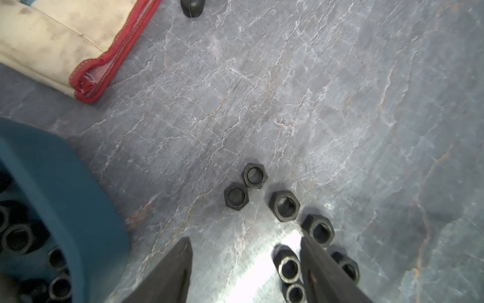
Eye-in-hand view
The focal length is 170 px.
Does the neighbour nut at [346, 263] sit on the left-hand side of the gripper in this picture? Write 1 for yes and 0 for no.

0

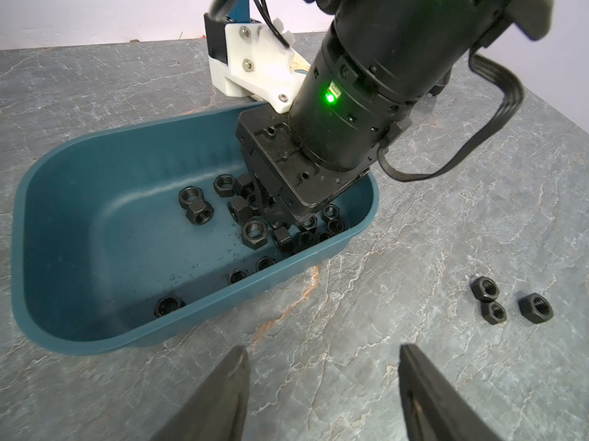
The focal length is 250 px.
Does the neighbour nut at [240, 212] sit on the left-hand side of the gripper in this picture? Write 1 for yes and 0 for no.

1

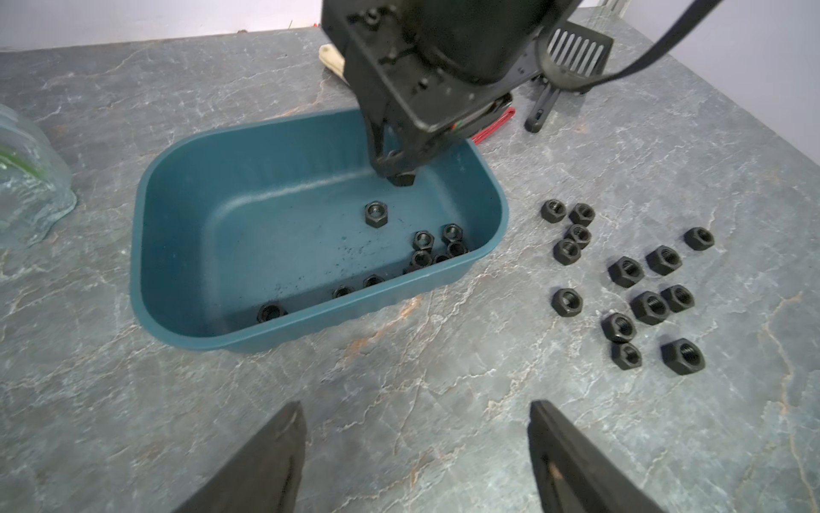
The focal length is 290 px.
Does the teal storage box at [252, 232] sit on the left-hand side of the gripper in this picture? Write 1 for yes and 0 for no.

1

